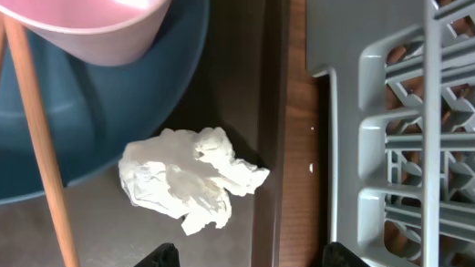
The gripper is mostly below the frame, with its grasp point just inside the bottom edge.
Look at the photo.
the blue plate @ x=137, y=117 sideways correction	left by 5.9 cm
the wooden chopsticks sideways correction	left by 8.4 cm
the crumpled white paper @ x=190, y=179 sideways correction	left by 3.0 cm
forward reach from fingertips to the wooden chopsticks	3.6 cm
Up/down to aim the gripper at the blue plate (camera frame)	up
